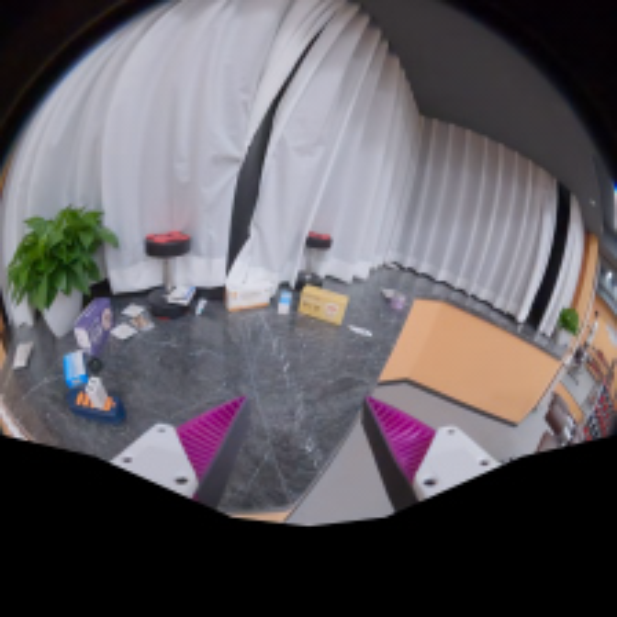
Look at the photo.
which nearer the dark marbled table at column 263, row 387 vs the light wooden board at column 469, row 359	the dark marbled table
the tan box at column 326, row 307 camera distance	91 cm
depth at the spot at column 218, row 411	12 cm
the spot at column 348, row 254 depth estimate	129 cm
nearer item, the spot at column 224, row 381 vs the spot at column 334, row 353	the spot at column 224, row 381
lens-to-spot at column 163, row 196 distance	60 cm
